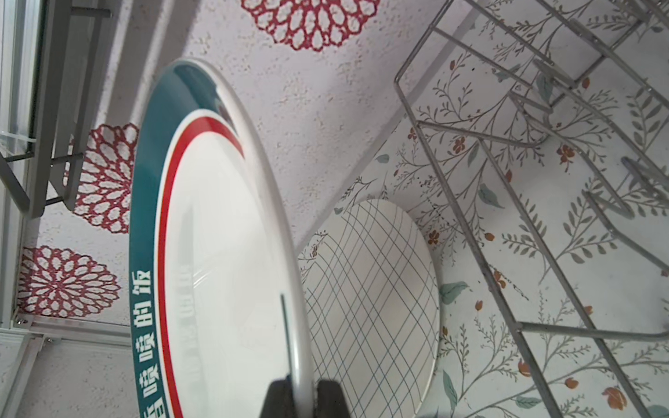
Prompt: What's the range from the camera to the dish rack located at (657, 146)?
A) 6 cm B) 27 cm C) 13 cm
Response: B)

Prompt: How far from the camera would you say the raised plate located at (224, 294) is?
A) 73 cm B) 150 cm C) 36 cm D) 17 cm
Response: D)

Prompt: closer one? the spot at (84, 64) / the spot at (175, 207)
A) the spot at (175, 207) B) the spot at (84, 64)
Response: A)

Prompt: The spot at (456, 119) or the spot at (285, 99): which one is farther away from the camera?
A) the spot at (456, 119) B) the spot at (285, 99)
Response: B)

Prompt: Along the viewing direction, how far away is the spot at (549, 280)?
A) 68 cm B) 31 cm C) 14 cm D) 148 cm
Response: B)

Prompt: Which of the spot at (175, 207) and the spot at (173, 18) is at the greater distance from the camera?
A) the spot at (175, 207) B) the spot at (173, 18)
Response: B)

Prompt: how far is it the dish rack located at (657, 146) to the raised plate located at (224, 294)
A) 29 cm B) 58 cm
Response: A)

